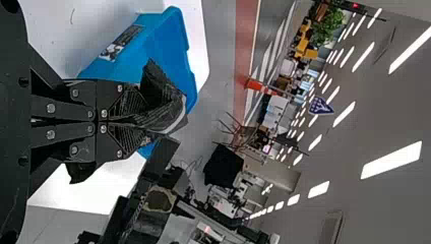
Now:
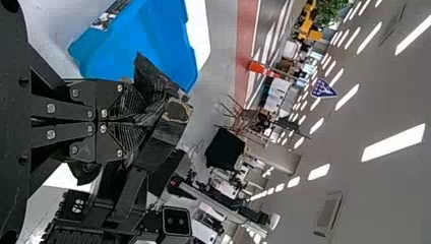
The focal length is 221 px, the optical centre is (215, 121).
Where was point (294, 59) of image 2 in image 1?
[291, 77]
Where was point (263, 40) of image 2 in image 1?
[261, 59]
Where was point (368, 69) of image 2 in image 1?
[363, 87]
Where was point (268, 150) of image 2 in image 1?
[267, 167]
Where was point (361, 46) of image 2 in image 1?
[355, 64]
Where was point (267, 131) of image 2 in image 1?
[266, 148]
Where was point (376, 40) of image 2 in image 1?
[370, 59]
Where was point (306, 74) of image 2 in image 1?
[303, 91]
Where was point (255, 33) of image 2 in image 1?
[253, 52]
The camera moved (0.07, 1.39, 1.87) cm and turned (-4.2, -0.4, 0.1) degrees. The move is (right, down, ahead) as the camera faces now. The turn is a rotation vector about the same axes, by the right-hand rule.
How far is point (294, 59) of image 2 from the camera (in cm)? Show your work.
Match in image 1: (291, 77)
Lens distortion: small
With the camera's turn undone = (291, 77) rotated by (4.2, 0.4, -0.1) degrees = (294, 60)
Shift in y = 60 - 59 = 1 px, too small to triangulate
Depth by eye ≈ 861.1 cm
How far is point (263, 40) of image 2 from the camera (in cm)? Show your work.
Match in image 1: (261, 59)
Lens distortion: small
With the camera's turn undone = (261, 59) rotated by (4.2, 0.4, -0.1) degrees = (264, 41)
Shift in x = 264 - 263 = 1 px, too small to triangulate
Depth by eye ≈ 511.3 cm
